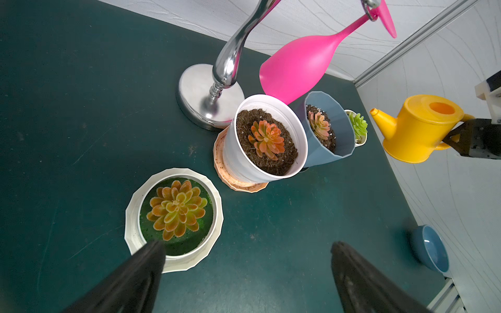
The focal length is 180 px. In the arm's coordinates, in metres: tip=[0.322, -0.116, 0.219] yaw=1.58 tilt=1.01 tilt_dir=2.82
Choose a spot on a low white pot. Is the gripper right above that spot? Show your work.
Low white pot: pixel (244, 171)
Going straight down, the gripper lands at: (193, 246)
Gap right in the picture ~ 0.058 m
Gap up in the picture ~ 0.091 m
Picture right, in the arm's axes = (cos(yaw), sin(yaw)) = (cos(1.58), sin(1.58)) = (-0.009, 1.000)
Picture up, in the arm's axes = (-sin(yaw), cos(yaw)) = (-1.000, -0.009)
Move = gap right * picture right + gap up * picture up = 0.058 * (-0.009, 1.000) + 0.091 * (-1.000, -0.009) = (-0.092, 0.057) m
Target = tip + move = (0.322, -0.116) + (-0.092, 0.057) = (0.230, -0.059) m
Length of the move = sqrt((-0.092)**2 + 0.057**2) = 0.108 m
Lined up (within 0.02 m)? 0.108 >= 0.02, so no
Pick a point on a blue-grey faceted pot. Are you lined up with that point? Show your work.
Blue-grey faceted pot: pixel (321, 155)
Going straight down, the gripper lands at: (193, 246)
Gap right in the picture ~ 0.200 m
Gap up in the picture ~ 0.135 m
Picture right, in the arm's axes = (cos(yaw), sin(yaw)) = (cos(1.58), sin(1.58)) = (-0.009, 1.000)
Picture up, in the arm's axes = (-sin(yaw), cos(yaw)) = (-1.000, -0.009)
Move = gap right * picture right + gap up * picture up = 0.200 * (-0.009, 1.000) + 0.135 * (-1.000, -0.009) = (-0.137, 0.199) m
Target = tip + move = (0.322, -0.116) + (-0.137, 0.199) = (0.185, 0.083) m
Length of the move = sqrt((-0.137)**2 + 0.199**2) = 0.242 m
Lined up (within 0.02 m)? 0.242 >= 0.02, so no
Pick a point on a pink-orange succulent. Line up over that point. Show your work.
Pink-orange succulent: pixel (268, 141)
Going straight down, the gripper lands at: (193, 246)
Gap right in the picture ~ 0.087 m
Gap up in the picture ~ 0.133 m
Picture right, in the arm's axes = (cos(yaw), sin(yaw)) = (cos(1.58), sin(1.58)) = (-0.009, 1.000)
Picture up, in the arm's axes = (-sin(yaw), cos(yaw)) = (-1.000, -0.009)
Move = gap right * picture right + gap up * picture up = 0.087 * (-0.009, 1.000) + 0.133 * (-1.000, -0.009) = (-0.134, 0.086) m
Target = tip + move = (0.322, -0.116) + (-0.134, 0.086) = (0.188, -0.030) m
Length of the move = sqrt((-0.134)**2 + 0.086**2) = 0.159 m
Lined up already (within 0.02 m)? 0.159 >= 0.02, so no
